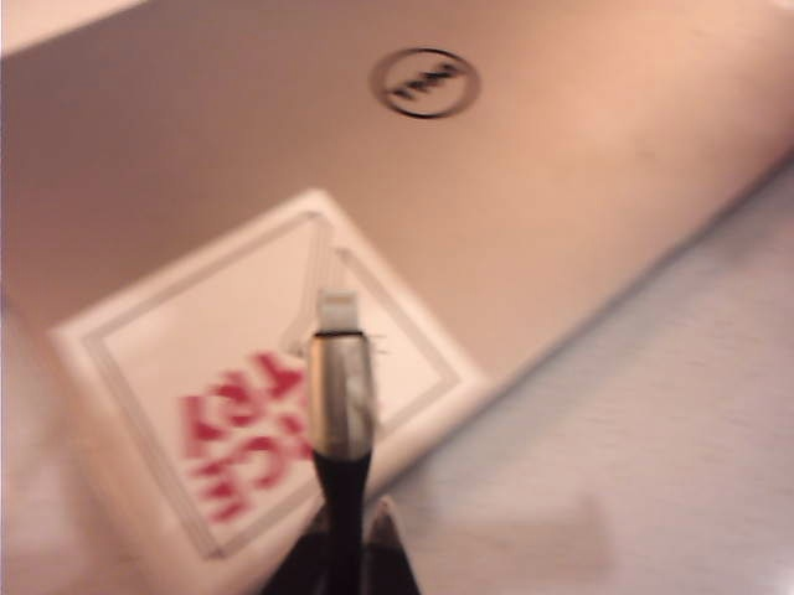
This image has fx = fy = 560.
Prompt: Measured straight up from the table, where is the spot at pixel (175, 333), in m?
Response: approximately 0.021 m

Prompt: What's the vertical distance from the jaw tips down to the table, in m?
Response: approximately 0.073 m

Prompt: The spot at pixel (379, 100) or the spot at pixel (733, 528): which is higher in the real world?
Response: the spot at pixel (379, 100)

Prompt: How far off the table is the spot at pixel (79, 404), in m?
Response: approximately 0.021 m

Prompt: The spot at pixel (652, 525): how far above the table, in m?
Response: approximately 0.000 m

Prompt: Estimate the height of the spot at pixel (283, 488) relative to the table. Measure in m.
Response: approximately 0.020 m

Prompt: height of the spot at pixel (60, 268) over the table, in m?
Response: approximately 0.021 m

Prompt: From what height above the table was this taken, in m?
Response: approximately 0.175 m

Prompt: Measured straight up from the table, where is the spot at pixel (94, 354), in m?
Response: approximately 0.021 m

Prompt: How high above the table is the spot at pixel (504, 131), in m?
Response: approximately 0.020 m

